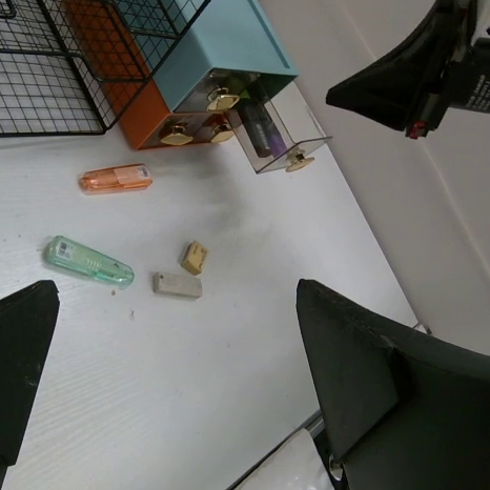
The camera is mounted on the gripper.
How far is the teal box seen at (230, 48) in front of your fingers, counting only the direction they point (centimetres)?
Roughly 33.4 centimetres.
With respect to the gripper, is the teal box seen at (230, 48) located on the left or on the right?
Right, as far as I can tell.
